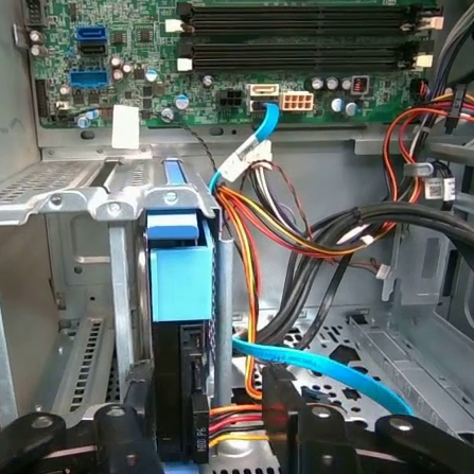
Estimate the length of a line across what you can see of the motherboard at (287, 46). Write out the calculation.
Actual size ≈ 23.7 cm
Opposite edges: (29, 46), (432, 46)
Size in pixels = 432 - 29 = 403 px
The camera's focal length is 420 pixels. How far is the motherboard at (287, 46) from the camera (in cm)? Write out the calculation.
Depth = focal length · actual size / size in pixels = 420 · 23.7 / 403 = 24.7 cm
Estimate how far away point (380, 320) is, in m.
0.33
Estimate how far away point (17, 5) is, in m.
0.24
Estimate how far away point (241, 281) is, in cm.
29.3
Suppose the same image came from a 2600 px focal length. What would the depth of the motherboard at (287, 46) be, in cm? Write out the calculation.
Depth = focal length · actual size / size in pixels = 2600 · 23.7 / 403 = 152.9 cm
